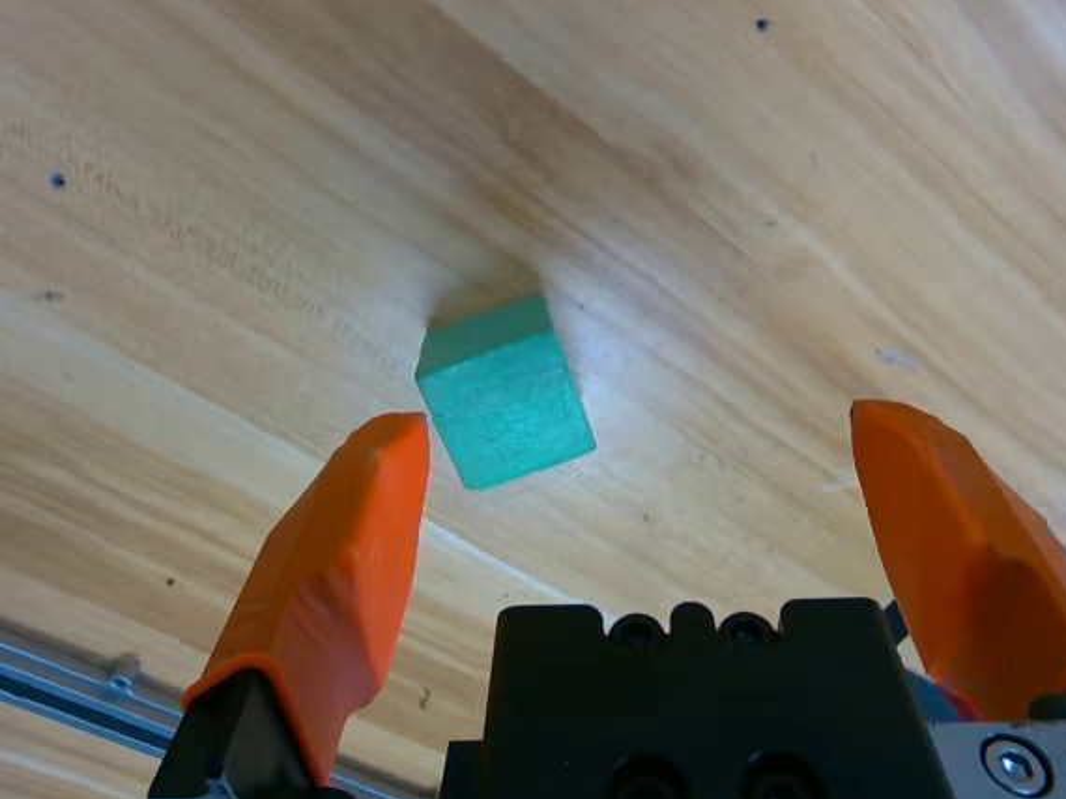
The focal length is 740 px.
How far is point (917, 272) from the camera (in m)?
0.25
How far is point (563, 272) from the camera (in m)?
0.23
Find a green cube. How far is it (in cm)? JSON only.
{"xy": [492, 373], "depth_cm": 20.1}
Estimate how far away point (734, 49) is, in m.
0.22
